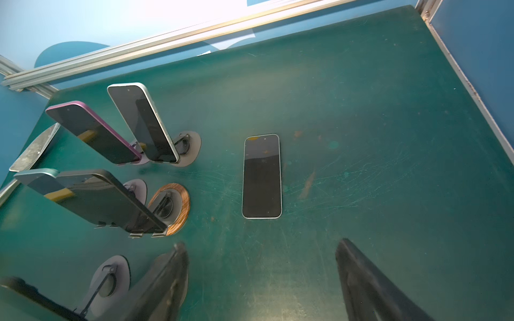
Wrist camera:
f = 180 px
Operator: Where should a highlight box go to cover the wood-rimmed stand at (178,211), right or left?
Robot: left
Operator: Which way should the wood-rimmed stand at (178,211) be pushed to move it toward the nearest side edge of the photo, right or left?
Robot: left
